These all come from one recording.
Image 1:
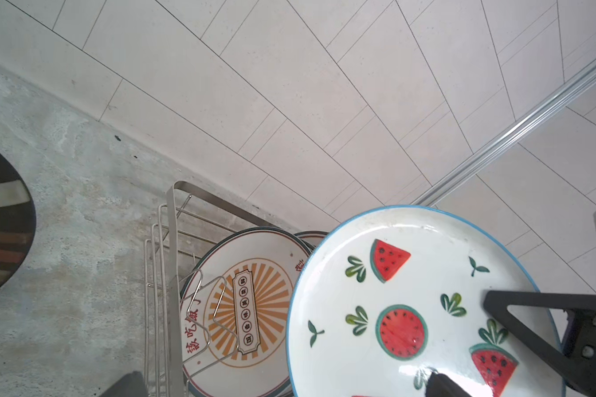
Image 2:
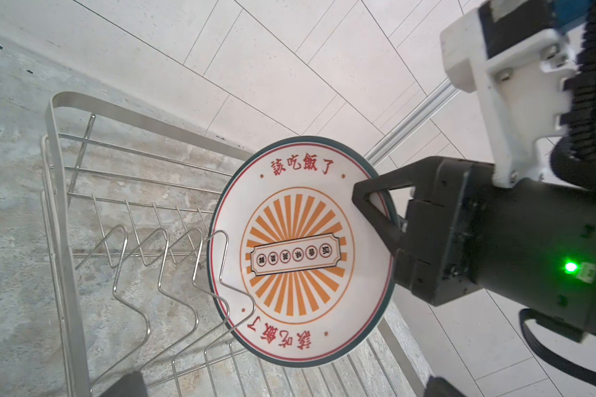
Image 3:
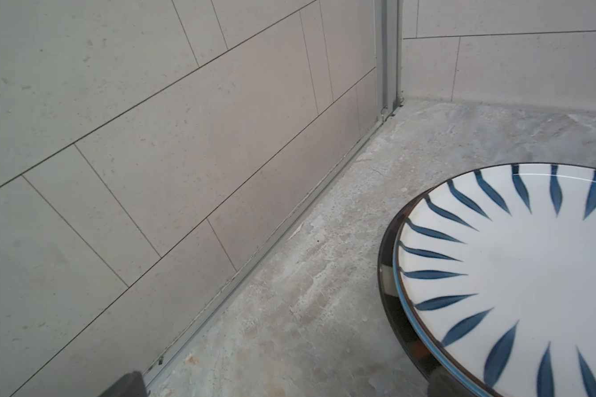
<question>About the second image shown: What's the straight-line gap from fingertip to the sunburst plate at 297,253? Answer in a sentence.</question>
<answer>The sunburst plate at 297,253 is located 189 millimeters from the end effector's fingertips.</answer>
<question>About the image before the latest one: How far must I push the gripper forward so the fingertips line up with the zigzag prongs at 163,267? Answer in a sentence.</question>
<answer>The forward offset of the zigzag prongs at 163,267 from the gripper's fingertips along the tool axis is 180 millimeters.</answer>
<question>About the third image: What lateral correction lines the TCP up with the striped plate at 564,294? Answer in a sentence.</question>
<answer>To be in line with the striped plate at 564,294, the fingertips should slide 174 millimeters to the right.</answer>
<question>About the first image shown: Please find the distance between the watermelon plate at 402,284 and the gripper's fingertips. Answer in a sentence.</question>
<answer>Measured from the fingertips, the watermelon plate at 402,284 is 199 millimeters away.</answer>
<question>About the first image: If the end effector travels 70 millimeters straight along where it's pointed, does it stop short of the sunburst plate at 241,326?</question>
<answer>yes</answer>
